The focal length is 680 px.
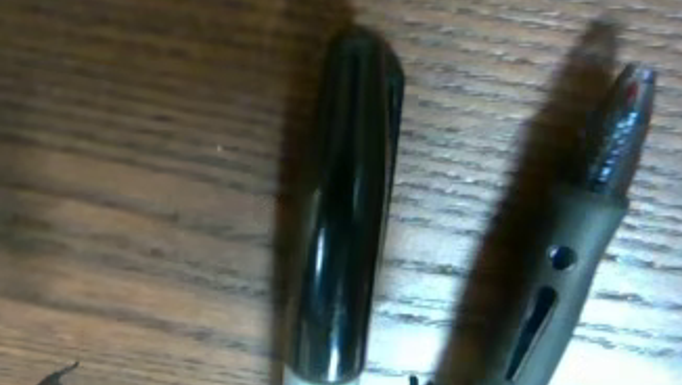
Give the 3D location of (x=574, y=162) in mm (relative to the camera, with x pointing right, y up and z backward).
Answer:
(32, 4, -101)

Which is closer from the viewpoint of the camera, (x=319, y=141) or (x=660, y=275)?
(x=319, y=141)

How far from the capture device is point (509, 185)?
0.356 ft

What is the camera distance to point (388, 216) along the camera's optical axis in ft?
0.346

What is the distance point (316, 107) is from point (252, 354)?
0.150ft

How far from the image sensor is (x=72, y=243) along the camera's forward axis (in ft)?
0.346

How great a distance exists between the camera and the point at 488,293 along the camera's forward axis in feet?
0.379

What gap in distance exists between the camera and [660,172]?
110 mm

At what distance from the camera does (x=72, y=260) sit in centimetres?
10.7

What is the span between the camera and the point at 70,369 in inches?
4.51

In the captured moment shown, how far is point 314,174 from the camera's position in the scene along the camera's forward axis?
0.315 ft

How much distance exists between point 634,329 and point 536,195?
31 mm

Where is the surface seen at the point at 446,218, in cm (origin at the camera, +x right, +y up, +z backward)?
(1.6, -0.4, -10.9)

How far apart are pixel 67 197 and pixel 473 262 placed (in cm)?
6.5

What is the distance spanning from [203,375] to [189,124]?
4.5 centimetres

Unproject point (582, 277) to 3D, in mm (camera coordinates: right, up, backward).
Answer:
(34, -12, -104)

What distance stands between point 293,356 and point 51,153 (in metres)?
0.049

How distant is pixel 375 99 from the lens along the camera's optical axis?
3.64 inches

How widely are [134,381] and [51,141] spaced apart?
0.149 feet

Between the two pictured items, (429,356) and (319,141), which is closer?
(319,141)
